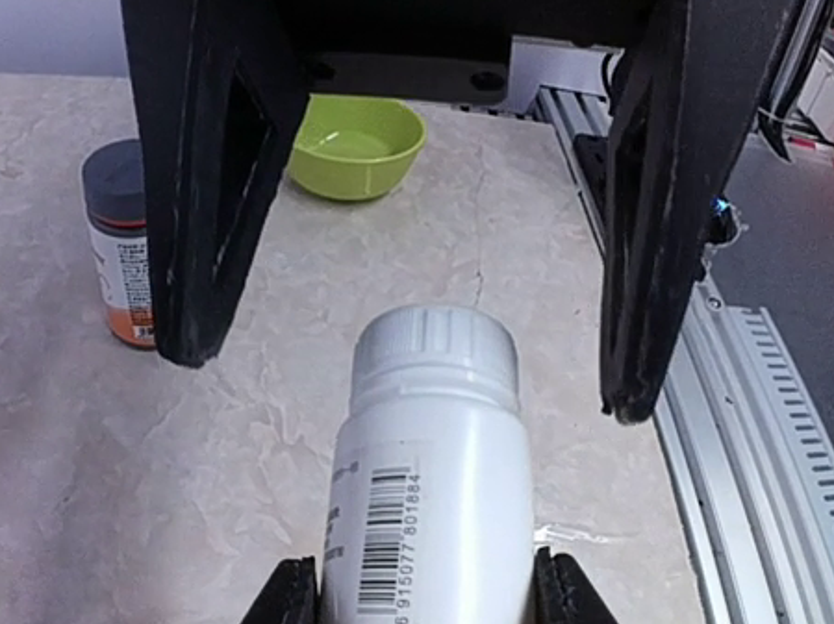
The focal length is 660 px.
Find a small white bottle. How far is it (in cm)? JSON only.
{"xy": [427, 558], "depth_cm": 7.8}
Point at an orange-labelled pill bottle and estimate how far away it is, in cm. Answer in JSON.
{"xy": [113, 187], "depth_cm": 28.2}
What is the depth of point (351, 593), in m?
0.08
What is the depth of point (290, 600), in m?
0.08
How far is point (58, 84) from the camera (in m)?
0.57
